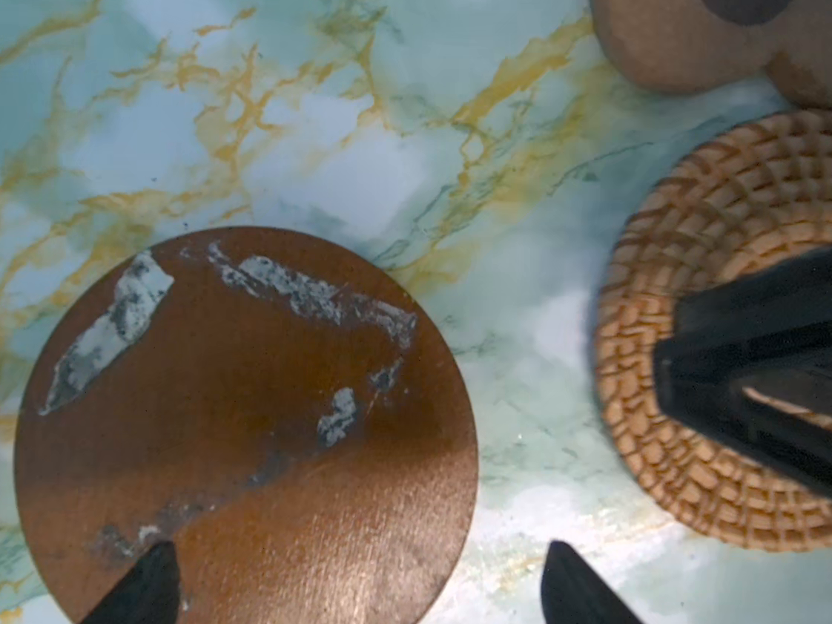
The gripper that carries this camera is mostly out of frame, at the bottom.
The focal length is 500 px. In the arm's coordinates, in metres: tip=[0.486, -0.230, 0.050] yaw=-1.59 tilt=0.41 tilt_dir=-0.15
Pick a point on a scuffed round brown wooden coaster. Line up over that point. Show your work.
Scuffed round brown wooden coaster: at (246, 463)
Spot straight below the gripper: (346, 504)
Offset right in the picture ≈ -0.023 m
Offset up in the picture ≈ 0.010 m
Picture right, in the arm's axes = (cos(yaw), sin(yaw)) = (cos(-1.59), sin(-1.59)) = (-0.019, -1.000)
Picture up, in the arm's axes = (-sin(yaw), cos(yaw)) = (1.000, -0.019)
Move = offset right * picture right + offset up * picture up = -0.023 * (-0.019, -1.000) + 0.010 * (1.000, -0.019) = (0.010, 0.023) m
New position = tip + move = (0.486, -0.230) + (0.010, 0.023) = (0.496, -0.207) m
Length of the move = sqrt(0.010^2 + 0.023^2) = 0.025 m
Lined up to begin with (within 0.02 m)? 0.025 >= 0.02, so no
